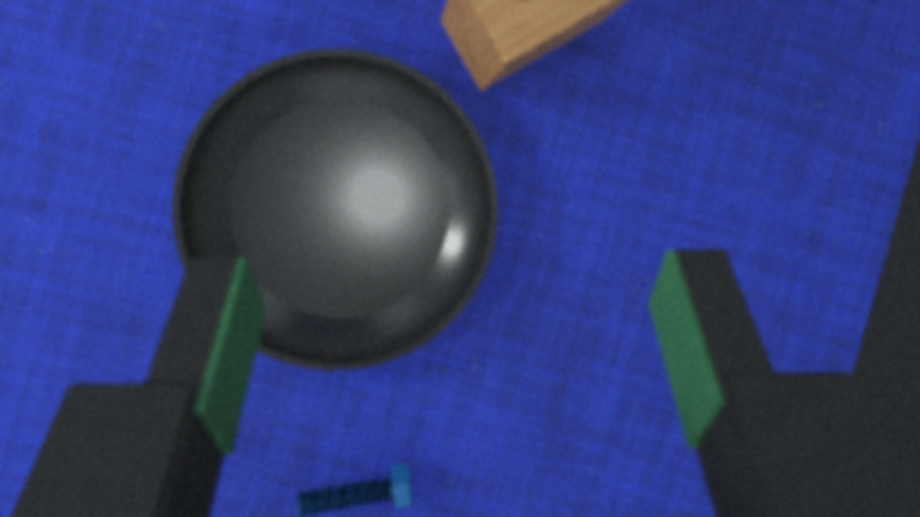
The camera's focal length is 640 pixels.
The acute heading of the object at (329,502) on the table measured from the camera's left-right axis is 8 deg.
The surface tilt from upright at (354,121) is 90 deg.
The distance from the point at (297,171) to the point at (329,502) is 158 millimetres.
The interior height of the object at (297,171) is 18 millimetres.
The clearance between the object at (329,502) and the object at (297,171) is 53 millimetres.
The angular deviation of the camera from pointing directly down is 9 deg.
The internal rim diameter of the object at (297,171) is 141 millimetres.
